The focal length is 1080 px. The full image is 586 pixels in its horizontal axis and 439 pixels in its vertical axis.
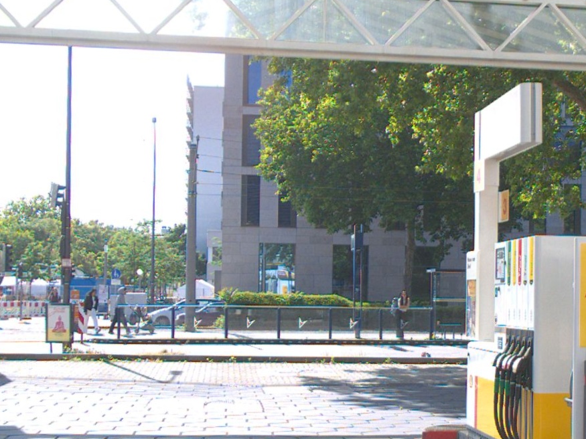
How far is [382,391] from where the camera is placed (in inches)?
709

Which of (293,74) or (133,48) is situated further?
(293,74)

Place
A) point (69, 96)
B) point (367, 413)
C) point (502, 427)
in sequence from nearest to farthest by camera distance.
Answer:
point (502, 427)
point (367, 413)
point (69, 96)

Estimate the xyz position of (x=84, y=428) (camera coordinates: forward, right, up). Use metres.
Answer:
(12.26, -2.33, -2.24)

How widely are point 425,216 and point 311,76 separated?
123 feet

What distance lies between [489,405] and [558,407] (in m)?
1.61

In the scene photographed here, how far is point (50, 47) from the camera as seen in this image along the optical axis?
16.3 m

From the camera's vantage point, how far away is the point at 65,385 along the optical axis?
18088 millimetres

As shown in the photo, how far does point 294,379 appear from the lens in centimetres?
2034

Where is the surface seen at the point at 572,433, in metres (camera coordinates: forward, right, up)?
(8.30, 2.19, -1.60)

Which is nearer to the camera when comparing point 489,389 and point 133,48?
point 489,389

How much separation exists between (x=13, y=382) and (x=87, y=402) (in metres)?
3.65

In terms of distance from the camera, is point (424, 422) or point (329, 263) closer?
point (424, 422)

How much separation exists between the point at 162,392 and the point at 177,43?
17.0 feet

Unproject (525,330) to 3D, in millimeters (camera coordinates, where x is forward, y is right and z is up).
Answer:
(8881, 1939, -878)

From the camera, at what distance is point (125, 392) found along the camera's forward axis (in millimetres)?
17215

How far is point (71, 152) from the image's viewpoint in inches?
1071

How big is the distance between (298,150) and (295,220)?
1323 cm

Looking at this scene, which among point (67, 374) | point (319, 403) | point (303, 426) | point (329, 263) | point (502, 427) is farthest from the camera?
point (329, 263)

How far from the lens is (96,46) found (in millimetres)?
16352

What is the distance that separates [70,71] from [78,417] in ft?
50.6

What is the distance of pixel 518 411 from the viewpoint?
337 inches

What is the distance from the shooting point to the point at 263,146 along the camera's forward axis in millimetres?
61445
